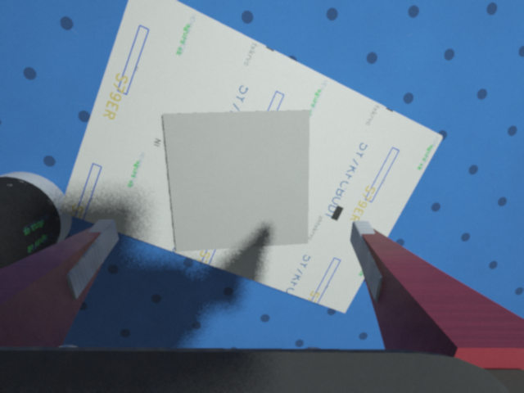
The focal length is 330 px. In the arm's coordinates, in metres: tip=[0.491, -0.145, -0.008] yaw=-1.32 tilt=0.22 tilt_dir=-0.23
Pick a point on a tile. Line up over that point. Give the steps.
Tile: pixel (238, 178)
Where the gripper would land: (231, 182)
Offset right in the image ~ 0.004 m
Offset up in the image ~ 0.002 m
Image right, in the arm's axes = (cos(yaw), sin(yaw)) = (cos(-1.32), sin(-1.32)) = (0.248, -0.969)
Image up, in the arm's axes = (-sin(yaw), cos(yaw)) = (0.969, 0.248)
Move = offset right * image right + offset up * image up = 0.004 * (0.248, -0.969) + 0.002 * (0.969, 0.248) = (0.003, -0.003) m
Goal = tip + move = (0.491, -0.145) + (0.003, -0.003) = (0.494, -0.148) m
Distance to move = sqrt(0.003**2 + (-0.003)**2) = 0.004 m
Lined up before moving (within 0.02 m)? 0.004 < 0.02, so yes
